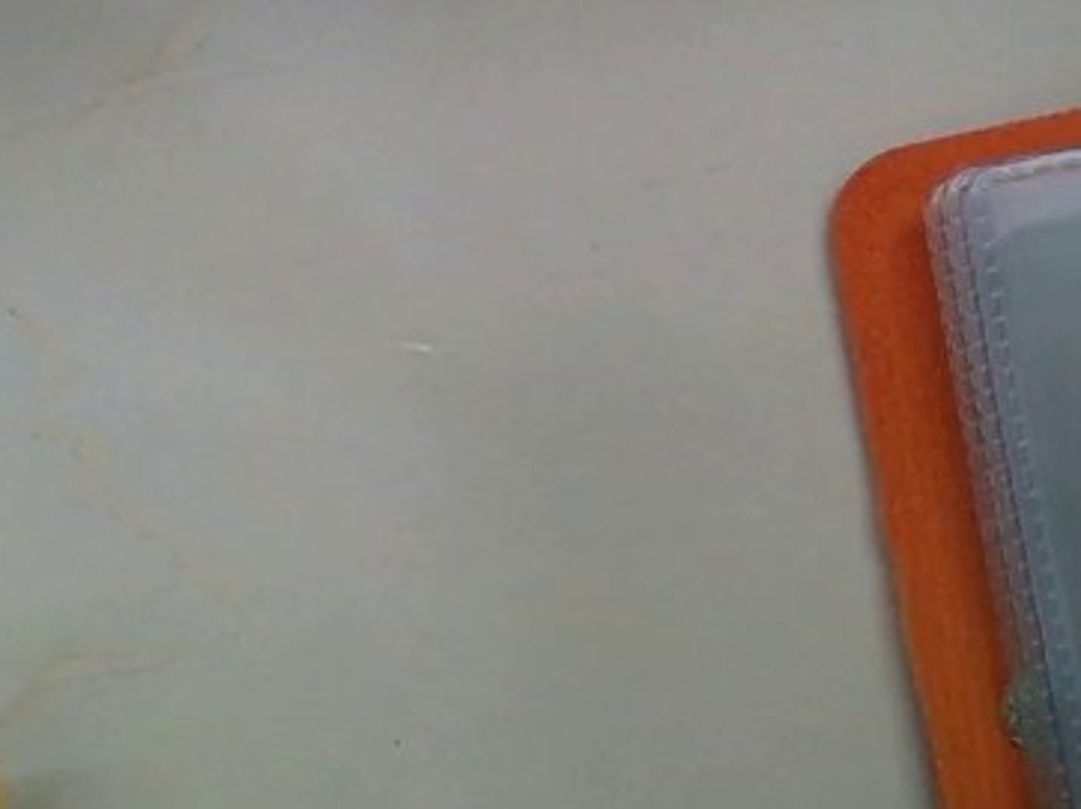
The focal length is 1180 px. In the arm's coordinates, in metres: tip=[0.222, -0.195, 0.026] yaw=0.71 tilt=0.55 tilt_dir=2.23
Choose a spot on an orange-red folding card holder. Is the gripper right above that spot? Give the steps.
Orange-red folding card holder: pixel (909, 514)
Going straight down, the gripper lands at: (572, 734)
Offset right in the image ≈ 0.030 m
Offset up in the image ≈ 0.020 m
Image right, in the arm's axes = (cos(yaw), sin(yaw)) = (cos(0.71), sin(0.71)) = (0.758, 0.652)
Image up, in the arm's axes = (-sin(yaw), cos(yaw)) = (-0.652, 0.758)
Move = offset right × image right + offset up × image up = 0.030 × (0.758, 0.652) + 0.020 × (-0.652, 0.758) = (0.010, 0.035) m
New position = tip + move = (0.222, -0.195) + (0.010, 0.035) = (0.232, -0.160) m
Length of the move = √(0.010² + 0.035²) = 0.036 m
Lined up (within 0.02 m)? 0.036 ≥ 0.02, so no
